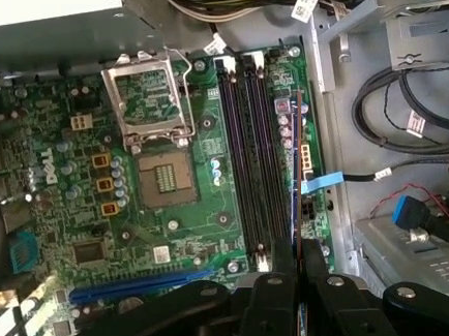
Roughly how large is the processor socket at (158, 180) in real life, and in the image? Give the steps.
Physical size ≈ 3.9 cm
Edge pixels: (140, 184), (192, 174)
Size in the image = √((192 - 140)² + (184 - 174)²) = 53 px
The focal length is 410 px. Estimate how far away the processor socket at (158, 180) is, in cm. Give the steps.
Distance from the camera = focal length · physical size / size in the image = 410 · 3.9 / 53 = 30.2 cm
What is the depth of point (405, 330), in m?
0.102
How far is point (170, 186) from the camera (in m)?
0.308
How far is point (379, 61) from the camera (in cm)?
32.7
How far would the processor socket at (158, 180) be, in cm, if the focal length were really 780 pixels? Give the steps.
Distance from the camera = focal length · physical size / size in the image = 780 · 3.9 / 53 = 57.4 cm
